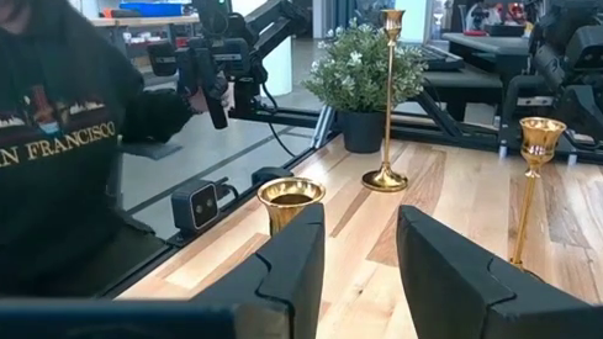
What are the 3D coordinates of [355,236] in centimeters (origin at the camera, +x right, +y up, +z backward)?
(6.1, -7.4, -45.0)

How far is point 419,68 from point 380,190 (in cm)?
22.8

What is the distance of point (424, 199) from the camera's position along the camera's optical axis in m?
0.531

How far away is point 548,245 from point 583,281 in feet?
0.201

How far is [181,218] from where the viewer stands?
17.41 inches

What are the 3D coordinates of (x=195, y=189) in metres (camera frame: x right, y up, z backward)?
(-0.115, -0.021, -0.448)

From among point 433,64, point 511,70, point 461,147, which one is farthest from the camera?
point 433,64

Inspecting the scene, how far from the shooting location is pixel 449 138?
2.365ft

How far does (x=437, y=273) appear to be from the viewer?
0.252 ft

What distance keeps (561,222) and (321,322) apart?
1.080 feet

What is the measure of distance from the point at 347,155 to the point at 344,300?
36.3 cm

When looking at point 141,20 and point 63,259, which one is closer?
point 63,259

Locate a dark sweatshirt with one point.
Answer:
(21, 138)

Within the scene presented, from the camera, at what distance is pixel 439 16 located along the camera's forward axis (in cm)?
365.9

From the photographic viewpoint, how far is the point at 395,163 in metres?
0.652

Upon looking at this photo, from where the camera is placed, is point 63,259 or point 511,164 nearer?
point 63,259

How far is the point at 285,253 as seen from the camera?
7.6 cm

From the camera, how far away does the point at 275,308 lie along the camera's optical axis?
0.055 meters
